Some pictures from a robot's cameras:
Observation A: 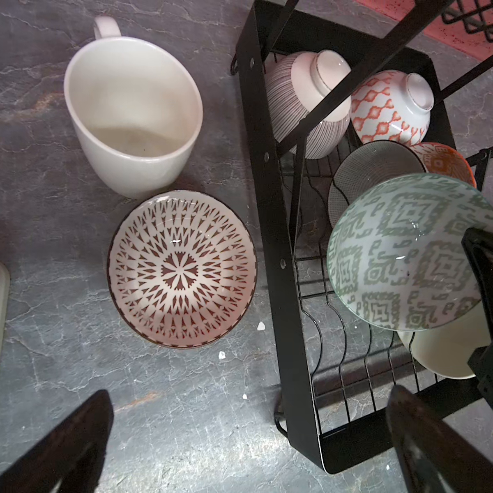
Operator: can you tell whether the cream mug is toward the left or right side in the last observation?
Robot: Left.
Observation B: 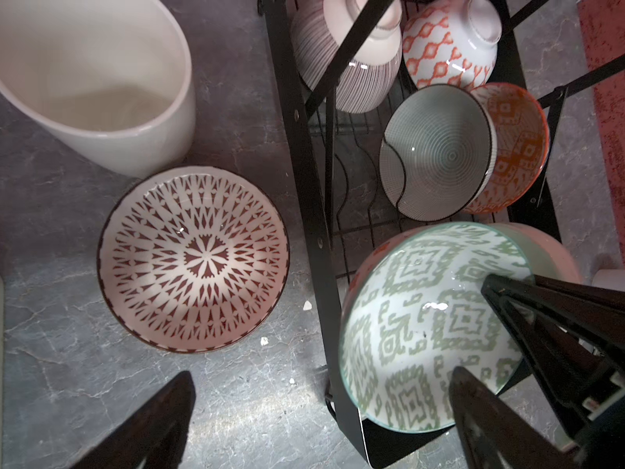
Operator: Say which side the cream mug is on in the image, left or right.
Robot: Left.
